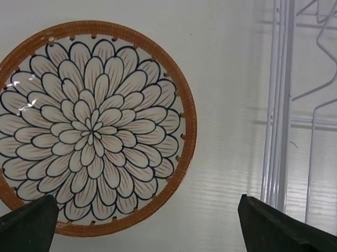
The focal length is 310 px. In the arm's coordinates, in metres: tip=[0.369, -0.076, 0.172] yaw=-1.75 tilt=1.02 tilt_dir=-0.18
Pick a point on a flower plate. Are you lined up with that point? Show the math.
Flower plate: at (87, 128)
Going straight down, the gripper lands at: (151, 205)
Error right in the picture ≈ -0.065 m
Error up in the picture ≈ 0.078 m
Picture right, in the arm's axes = (cos(yaw), sin(yaw)) = (cos(-1.75), sin(-1.75)) = (-0.178, -0.984)
Picture up, in the arm's axes = (-sin(yaw), cos(yaw)) = (0.984, -0.178)
Move = error right · picture right + error up · picture up = -0.065 · (-0.178, -0.984) + 0.078 · (0.984, -0.178) = (0.088, 0.050) m
Goal = tip + move = (0.369, -0.076) + (0.088, 0.050) = (0.457, -0.026) m
Length of the move = √(0.088² + 0.050²) = 0.101 m
Lined up (within 0.02 m)? 0.101 ≥ 0.02, so no
